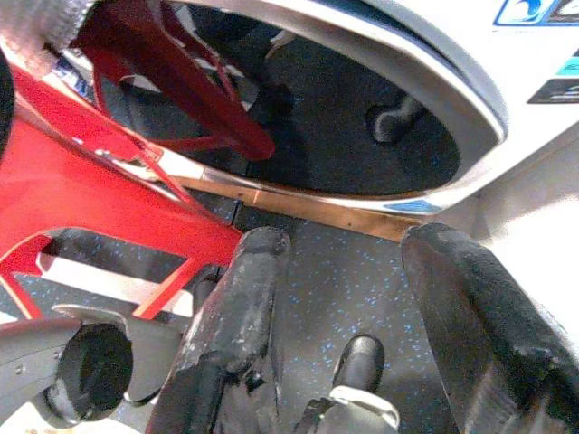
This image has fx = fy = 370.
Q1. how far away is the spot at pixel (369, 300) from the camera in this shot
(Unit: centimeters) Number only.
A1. 64.8

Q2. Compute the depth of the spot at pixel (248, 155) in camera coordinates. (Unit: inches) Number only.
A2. 26.4

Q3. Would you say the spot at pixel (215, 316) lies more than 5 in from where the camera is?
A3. No

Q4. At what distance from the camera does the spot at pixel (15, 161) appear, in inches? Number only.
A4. 11.2

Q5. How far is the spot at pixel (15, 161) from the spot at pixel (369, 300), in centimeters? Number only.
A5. 54.5

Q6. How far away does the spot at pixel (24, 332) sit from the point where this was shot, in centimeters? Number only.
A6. 29.0

